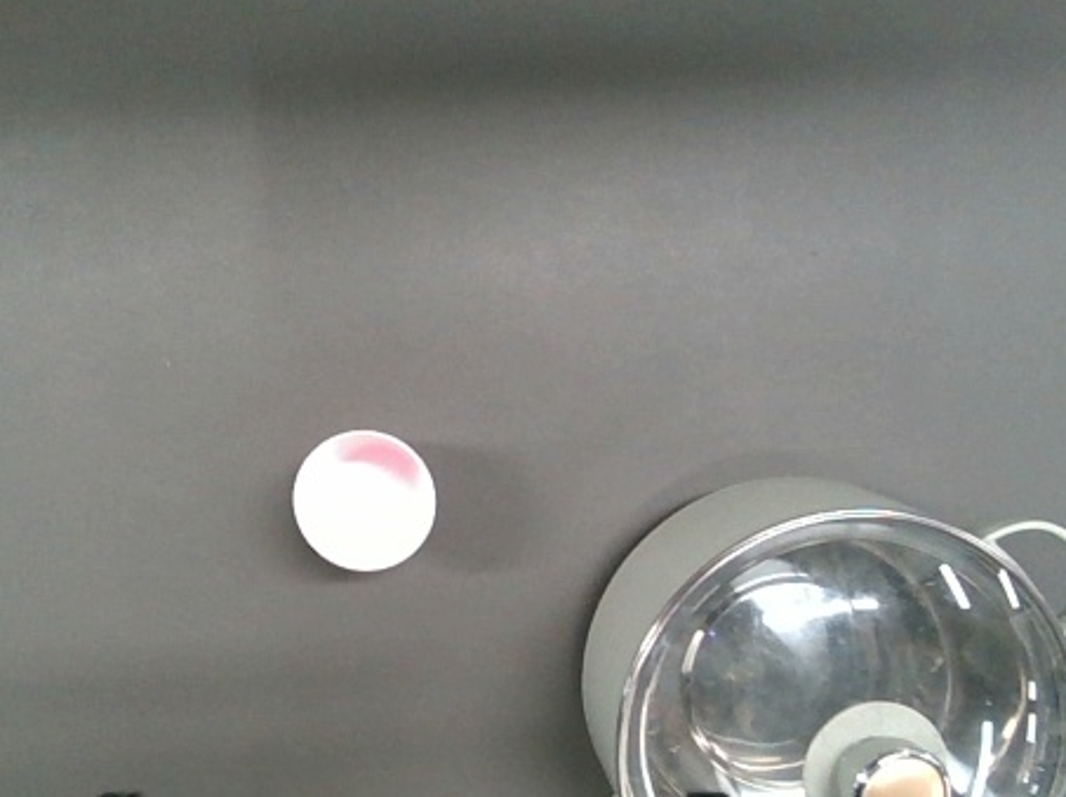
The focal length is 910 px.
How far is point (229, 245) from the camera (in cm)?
55.8
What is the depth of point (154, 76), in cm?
54.5
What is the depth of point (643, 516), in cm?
58.1
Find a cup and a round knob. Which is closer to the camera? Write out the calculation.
Cup: pixel (363, 501), depth ≈ 53.8 cm
Round knob: pixel (900, 786), depth ≈ 40.3 cm
Comparison: 40.3 < 53.8
Closer: round knob
